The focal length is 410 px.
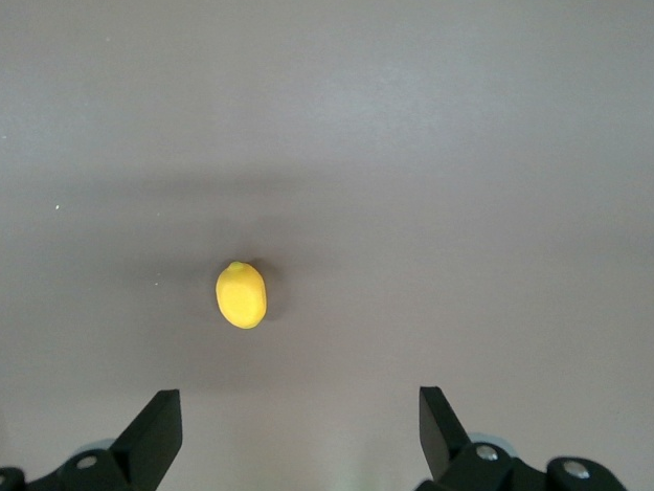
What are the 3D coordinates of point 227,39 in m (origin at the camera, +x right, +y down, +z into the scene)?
(-0.119, -0.248, 0.485)

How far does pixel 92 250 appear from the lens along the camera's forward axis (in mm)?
548

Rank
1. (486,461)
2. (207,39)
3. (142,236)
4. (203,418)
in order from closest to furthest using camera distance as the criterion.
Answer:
(486,461)
(207,39)
(142,236)
(203,418)

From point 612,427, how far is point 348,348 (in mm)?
442

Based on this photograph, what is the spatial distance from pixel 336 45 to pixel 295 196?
190mm

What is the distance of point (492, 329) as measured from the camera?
0.585m

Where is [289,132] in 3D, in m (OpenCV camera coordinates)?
(-0.048, -0.143, 0.513)

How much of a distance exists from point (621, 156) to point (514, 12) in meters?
0.233

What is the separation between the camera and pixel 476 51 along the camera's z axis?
0.491 meters

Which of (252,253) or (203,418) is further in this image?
(203,418)

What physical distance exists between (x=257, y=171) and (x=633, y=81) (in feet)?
1.589

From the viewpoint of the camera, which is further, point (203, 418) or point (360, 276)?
point (203, 418)

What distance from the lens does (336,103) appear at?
504 mm

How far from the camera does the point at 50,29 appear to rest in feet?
1.574

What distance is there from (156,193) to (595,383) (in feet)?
2.288

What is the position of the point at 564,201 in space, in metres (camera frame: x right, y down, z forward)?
(0.318, -0.059, 0.539)

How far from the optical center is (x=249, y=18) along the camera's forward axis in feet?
1.571

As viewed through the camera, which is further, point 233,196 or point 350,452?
point 350,452

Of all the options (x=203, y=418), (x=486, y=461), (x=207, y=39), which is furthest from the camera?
(x=203, y=418)

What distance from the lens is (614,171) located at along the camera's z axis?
52.9 centimetres

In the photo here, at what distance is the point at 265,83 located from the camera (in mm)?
498

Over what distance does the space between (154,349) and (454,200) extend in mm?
473

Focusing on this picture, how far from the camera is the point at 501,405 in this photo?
61.7cm
